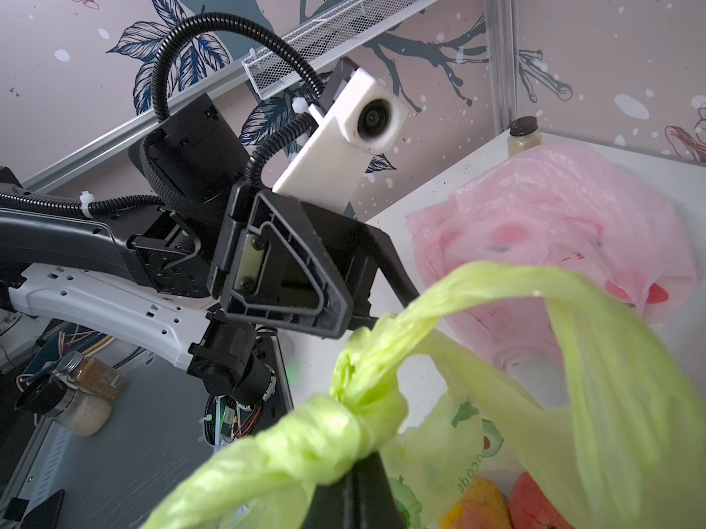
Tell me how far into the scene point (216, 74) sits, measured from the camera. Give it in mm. 505 millimetres
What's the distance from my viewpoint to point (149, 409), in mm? 558 millimetres
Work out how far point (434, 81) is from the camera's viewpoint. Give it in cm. 68.2 centimetres
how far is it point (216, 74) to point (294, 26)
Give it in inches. 6.5 inches
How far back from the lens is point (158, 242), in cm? 25.0 centimetres
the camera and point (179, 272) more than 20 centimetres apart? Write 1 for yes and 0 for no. 1
